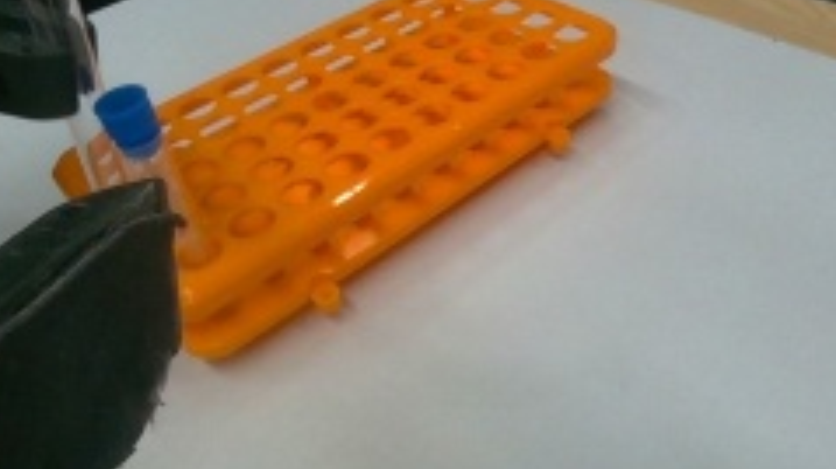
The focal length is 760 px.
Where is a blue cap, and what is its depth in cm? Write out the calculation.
Position in the image: (124, 106)
Edge pixels: (114, 88), (147, 154)
Size in pixels = √((147 - 114)² + (154 - 88)²) = 74 px
Real size ≈ 2.2 cm
Distance = focal length · real size / size in pixels = 760 · 2.2 / 74 = 22.6 cm
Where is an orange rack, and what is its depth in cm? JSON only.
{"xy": [348, 134], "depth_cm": 32.0}
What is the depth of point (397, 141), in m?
0.324
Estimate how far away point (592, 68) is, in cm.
38.7
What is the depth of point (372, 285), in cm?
31.9
